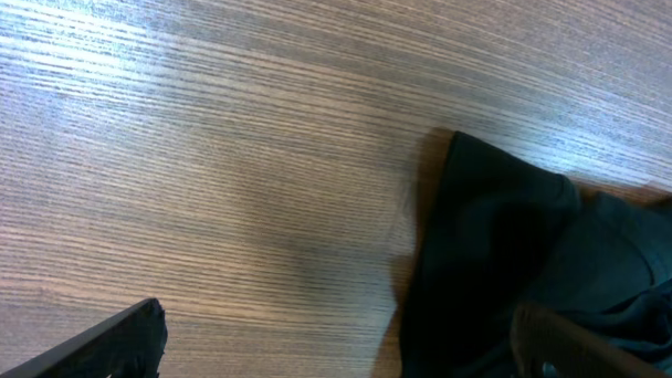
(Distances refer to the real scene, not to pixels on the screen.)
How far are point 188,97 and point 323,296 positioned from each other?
0.124 m

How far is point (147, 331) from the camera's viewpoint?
3.45 inches

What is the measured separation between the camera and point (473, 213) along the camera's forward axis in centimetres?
19.4

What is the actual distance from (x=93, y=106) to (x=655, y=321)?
34.8cm

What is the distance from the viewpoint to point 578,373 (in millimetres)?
68

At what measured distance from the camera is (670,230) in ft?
0.697

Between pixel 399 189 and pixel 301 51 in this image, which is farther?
pixel 399 189

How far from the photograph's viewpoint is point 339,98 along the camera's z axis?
0.558ft

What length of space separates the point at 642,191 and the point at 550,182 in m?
0.087

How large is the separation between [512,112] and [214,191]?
159 millimetres

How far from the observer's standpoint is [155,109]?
0.513 feet

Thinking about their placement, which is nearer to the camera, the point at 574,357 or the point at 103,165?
the point at 574,357

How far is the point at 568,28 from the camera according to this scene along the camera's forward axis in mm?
181

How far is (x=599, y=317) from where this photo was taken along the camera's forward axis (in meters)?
0.218

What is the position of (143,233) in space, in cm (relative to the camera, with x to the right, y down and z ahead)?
(-9.2, 2.1, 17.2)

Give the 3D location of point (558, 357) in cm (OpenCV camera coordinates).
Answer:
(4.7, 3.6, 7.4)

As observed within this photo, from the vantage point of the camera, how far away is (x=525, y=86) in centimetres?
18.6

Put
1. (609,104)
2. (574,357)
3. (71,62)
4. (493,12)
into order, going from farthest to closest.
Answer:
(609,104) > (493,12) > (71,62) > (574,357)

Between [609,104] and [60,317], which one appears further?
[609,104]

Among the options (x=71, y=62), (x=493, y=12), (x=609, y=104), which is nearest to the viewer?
(x=71, y=62)

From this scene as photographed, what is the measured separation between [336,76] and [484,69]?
76mm

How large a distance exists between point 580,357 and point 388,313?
0.506ft

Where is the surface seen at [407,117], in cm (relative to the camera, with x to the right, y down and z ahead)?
(3.6, -3.6, 17.9)
